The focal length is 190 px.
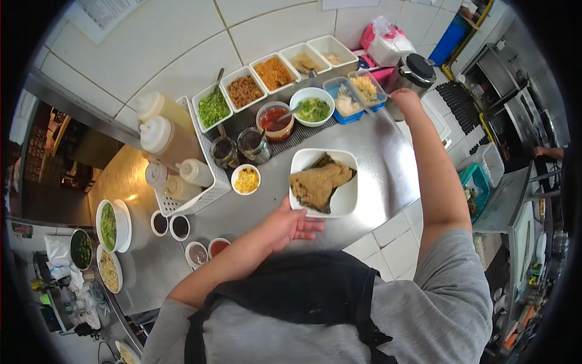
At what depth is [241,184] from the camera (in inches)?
17.11

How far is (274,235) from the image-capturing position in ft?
1.08

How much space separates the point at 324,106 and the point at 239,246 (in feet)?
1.26

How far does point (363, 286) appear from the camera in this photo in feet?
0.69

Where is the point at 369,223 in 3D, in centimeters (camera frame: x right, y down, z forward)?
(19.1, 8.4, 42.2)

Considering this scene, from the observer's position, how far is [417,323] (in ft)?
0.41

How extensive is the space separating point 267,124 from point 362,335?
456 mm

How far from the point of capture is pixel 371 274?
0.23 metres

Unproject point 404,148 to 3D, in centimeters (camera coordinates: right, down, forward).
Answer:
(30.3, -10.8, 42.6)

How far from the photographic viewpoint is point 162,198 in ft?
1.16

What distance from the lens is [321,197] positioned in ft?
1.26

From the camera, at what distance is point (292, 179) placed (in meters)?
0.39

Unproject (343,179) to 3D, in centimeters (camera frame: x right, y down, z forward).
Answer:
(10.9, -2.1, 37.9)

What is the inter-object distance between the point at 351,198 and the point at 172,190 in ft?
1.23

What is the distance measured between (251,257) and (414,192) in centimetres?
41.7

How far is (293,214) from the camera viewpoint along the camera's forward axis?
1.165ft
